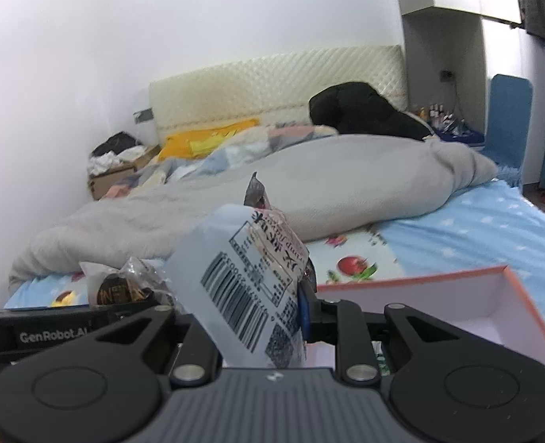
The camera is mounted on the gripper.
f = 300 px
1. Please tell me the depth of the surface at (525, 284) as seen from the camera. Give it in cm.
42.9 centimetres
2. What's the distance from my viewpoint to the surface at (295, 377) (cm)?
5.6 centimetres
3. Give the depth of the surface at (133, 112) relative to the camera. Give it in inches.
78.2 inches
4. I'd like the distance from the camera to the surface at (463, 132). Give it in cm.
159.2 centimetres
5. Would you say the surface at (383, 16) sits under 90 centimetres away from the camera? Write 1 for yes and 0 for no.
0
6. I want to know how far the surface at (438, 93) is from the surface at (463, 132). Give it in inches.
15.3 inches
